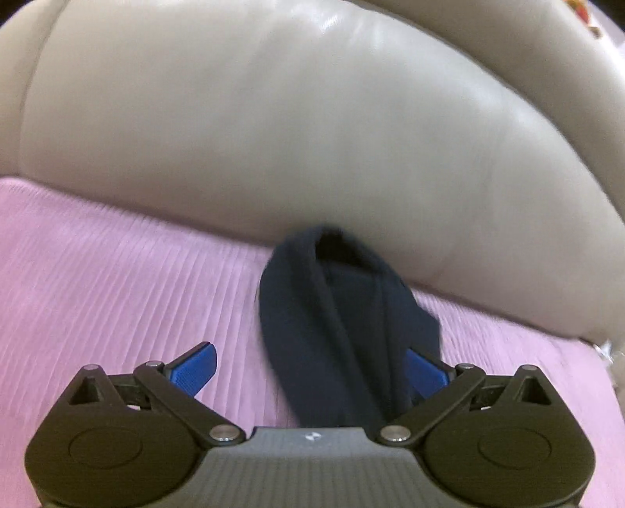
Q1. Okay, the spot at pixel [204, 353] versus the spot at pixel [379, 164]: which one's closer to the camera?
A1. spot at pixel [204, 353]

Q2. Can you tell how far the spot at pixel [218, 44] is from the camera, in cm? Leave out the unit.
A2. 21

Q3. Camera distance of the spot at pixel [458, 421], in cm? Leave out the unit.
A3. 6

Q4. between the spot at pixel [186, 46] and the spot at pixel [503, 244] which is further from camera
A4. spot at pixel [503, 244]

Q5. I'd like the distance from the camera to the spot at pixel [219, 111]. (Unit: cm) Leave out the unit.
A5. 25

